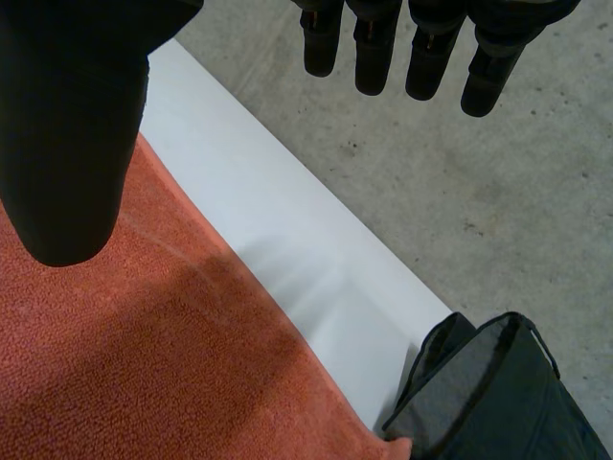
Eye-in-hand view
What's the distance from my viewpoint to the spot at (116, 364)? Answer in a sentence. The camera is 180 mm from the spot at (116, 364).
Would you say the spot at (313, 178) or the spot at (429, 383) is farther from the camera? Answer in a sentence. It would be the spot at (313, 178).
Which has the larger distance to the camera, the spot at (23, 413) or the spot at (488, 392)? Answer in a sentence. The spot at (488, 392) lies farther out.
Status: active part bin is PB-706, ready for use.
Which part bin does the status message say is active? The active part bin is PB-706.
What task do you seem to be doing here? Handling or folding a cloth
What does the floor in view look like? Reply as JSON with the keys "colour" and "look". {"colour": "grey", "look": "speckled, like concrete"}
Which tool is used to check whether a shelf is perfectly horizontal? A spirit level
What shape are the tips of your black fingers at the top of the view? The tips of my black fingers are rounded.
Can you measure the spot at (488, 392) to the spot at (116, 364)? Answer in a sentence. That's roughly 222 mm.
